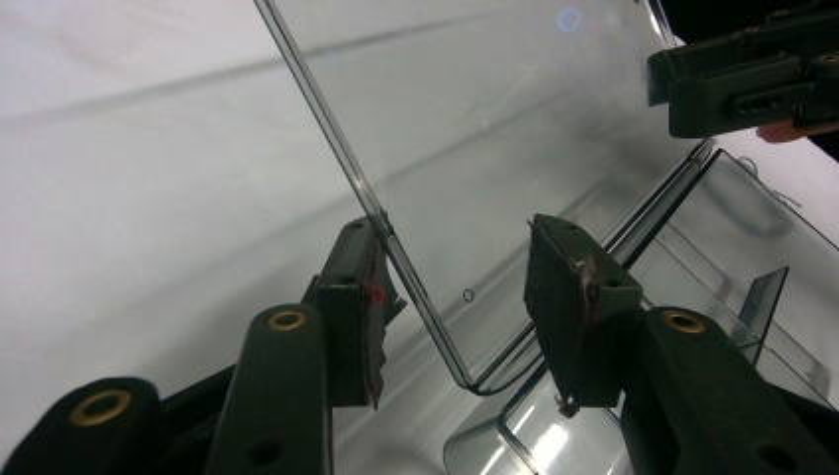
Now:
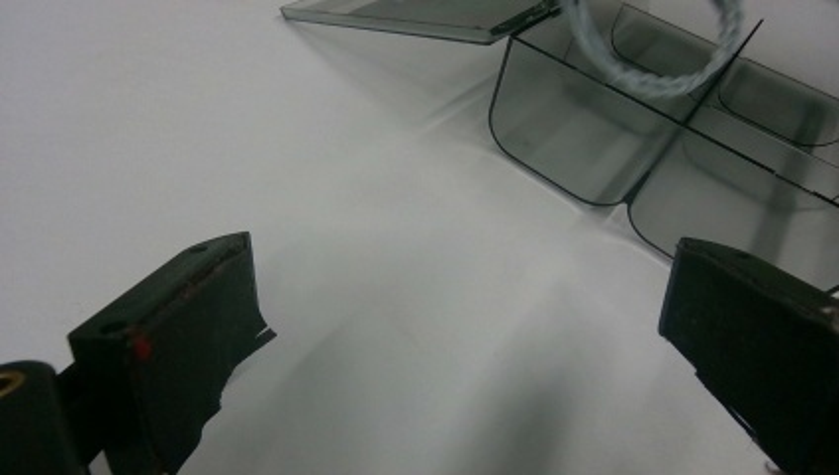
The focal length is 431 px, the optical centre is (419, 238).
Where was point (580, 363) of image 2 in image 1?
out of view
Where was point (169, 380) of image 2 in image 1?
on the gripper
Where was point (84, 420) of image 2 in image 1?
on the gripper
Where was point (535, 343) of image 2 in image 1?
out of view
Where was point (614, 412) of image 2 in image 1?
out of view
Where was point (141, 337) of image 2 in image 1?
on the gripper
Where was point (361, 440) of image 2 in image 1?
out of view
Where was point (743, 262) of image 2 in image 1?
on the gripper
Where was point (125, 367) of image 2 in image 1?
on the gripper
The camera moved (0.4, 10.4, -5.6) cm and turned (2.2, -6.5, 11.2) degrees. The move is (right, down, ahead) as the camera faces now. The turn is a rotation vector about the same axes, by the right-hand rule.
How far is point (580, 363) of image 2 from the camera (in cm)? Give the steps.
Same point in image 1: out of view, so can't triangulate
Depth ≈ 12.2 cm
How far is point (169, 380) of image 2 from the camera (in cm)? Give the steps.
Same point in image 1: it moves with the camera, so can't triangulate
Depth ≈ 6.3 cm
